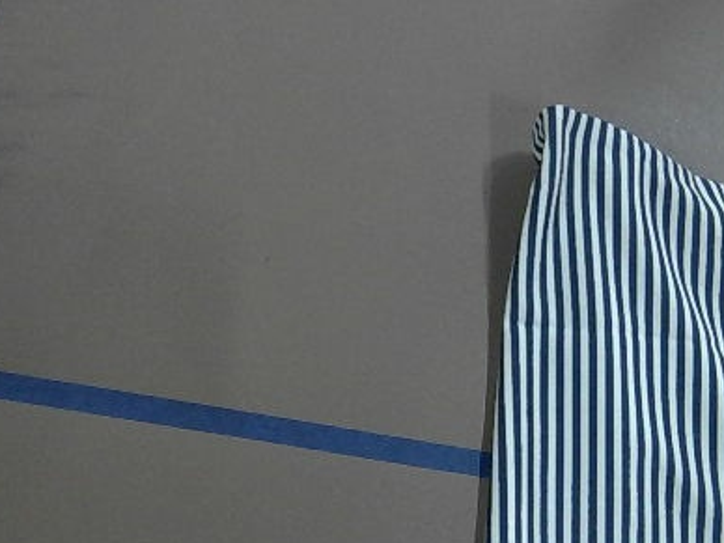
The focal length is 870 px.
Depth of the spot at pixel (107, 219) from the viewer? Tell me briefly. The spot at pixel (107, 219) sits about 34.1cm away.
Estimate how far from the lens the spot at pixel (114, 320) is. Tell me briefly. The depth is 32.9cm.
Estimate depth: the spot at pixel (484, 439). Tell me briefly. 33.4cm from the camera.
